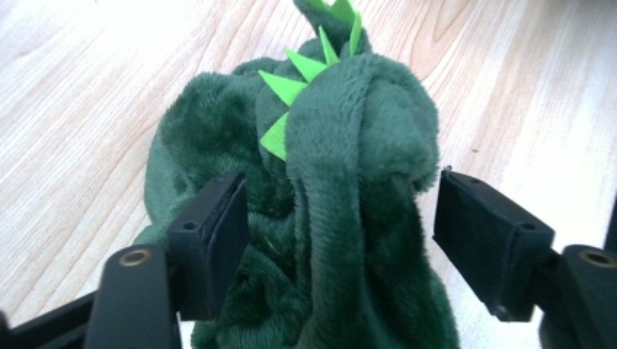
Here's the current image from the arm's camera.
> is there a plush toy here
Yes
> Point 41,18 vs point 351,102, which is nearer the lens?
Point 351,102
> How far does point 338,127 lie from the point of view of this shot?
About 7.5cm
